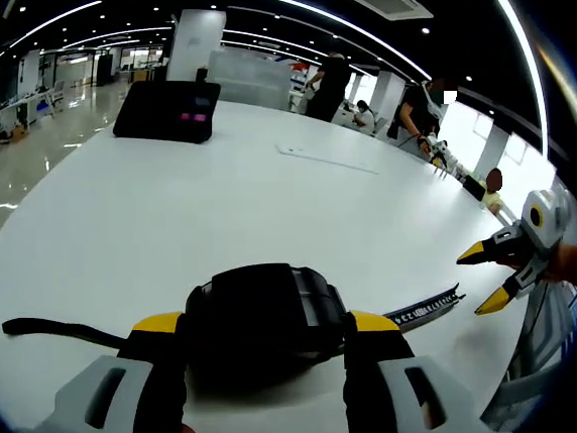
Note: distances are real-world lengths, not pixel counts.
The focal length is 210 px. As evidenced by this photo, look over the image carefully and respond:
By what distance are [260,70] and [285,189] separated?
3.162ft

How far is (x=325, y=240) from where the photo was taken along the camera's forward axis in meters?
0.262

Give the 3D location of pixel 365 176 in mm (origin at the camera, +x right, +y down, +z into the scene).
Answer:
(200, -103, 520)

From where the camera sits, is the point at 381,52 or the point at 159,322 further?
the point at 381,52

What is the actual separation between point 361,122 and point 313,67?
13.599ft

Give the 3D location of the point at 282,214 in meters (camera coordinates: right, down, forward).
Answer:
(-0.007, -0.003, 0.281)

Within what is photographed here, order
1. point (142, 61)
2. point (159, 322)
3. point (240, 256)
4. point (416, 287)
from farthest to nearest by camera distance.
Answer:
point (142, 61)
point (416, 287)
point (240, 256)
point (159, 322)

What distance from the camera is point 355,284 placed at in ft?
0.713

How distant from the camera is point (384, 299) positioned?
209 millimetres

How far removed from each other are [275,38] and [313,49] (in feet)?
3.808

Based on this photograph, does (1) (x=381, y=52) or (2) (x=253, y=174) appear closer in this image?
(2) (x=253, y=174)

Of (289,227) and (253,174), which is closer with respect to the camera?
(289,227)

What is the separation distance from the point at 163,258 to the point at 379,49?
6.104 m

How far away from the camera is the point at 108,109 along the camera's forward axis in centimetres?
273.9

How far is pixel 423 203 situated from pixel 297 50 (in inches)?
269.04

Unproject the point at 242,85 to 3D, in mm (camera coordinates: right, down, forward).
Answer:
(-227, -683, 943)

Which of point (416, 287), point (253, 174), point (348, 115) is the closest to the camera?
point (416, 287)

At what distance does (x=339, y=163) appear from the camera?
53.5cm

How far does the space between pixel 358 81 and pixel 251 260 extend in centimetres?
730.8

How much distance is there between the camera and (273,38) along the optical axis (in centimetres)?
469.7

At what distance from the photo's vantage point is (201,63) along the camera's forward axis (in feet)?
11.933

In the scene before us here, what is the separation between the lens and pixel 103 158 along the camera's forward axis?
0.266 m

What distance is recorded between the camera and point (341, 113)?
2.910 meters
